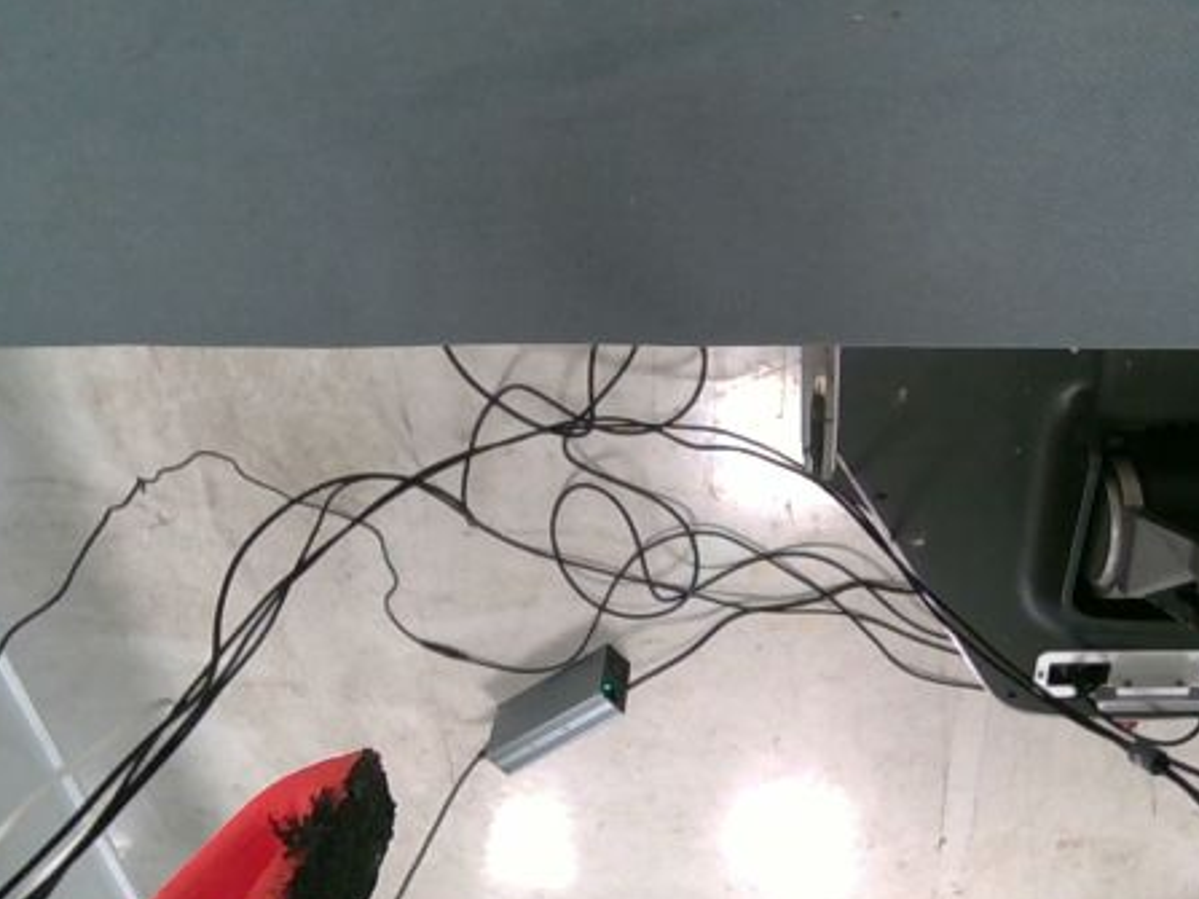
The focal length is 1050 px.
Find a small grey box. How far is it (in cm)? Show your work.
Location: (575, 696)
Endpoints: (487, 750), (629, 669)
Apparent span = √((629 - 487)² + (750 - 669)²) = 163 px
Physical span ≈ 22.1 cm
Depth = focal length · physical span / apparent span = 1050 · 22.1 / 163 = 142.4 cm
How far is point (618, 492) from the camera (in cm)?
128.8
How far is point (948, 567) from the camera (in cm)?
95.9
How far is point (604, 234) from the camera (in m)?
0.21
